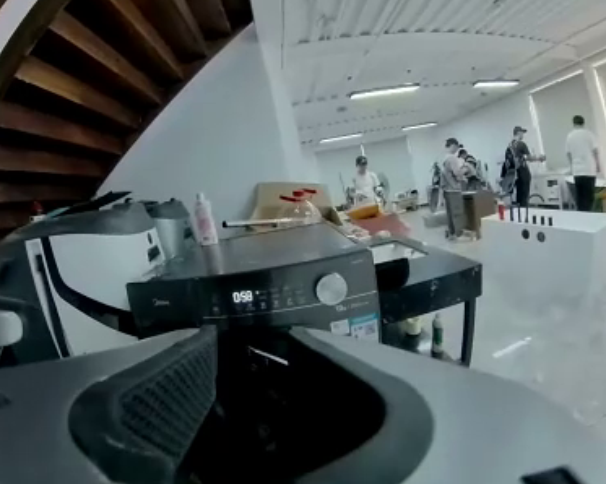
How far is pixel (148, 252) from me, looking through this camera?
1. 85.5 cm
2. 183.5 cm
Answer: 1
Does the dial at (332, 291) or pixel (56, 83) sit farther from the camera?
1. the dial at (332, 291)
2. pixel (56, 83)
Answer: 2
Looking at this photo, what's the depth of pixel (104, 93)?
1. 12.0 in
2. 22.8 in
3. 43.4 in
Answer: 3
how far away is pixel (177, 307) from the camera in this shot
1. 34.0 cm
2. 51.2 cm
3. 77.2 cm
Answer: 2
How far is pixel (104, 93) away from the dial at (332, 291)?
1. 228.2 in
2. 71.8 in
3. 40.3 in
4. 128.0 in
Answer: 2
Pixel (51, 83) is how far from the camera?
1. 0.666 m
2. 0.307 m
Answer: 1
